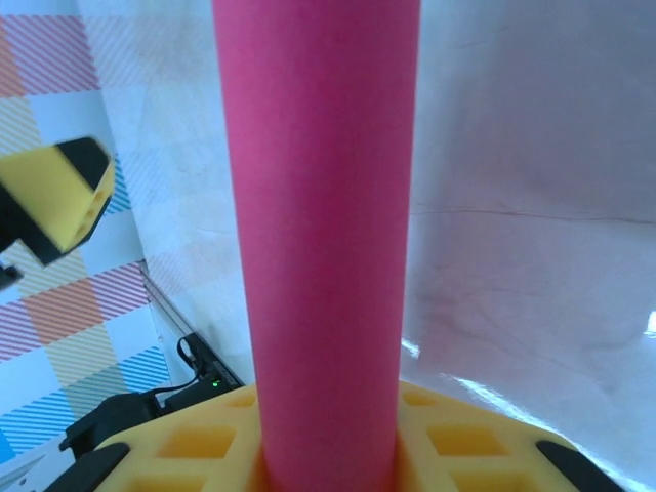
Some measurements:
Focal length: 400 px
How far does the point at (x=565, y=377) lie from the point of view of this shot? 0.134 m.
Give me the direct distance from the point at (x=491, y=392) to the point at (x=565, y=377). 0.033 m.
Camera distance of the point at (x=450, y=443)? 0.070 m.
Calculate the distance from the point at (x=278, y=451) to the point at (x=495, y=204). 0.106 m.
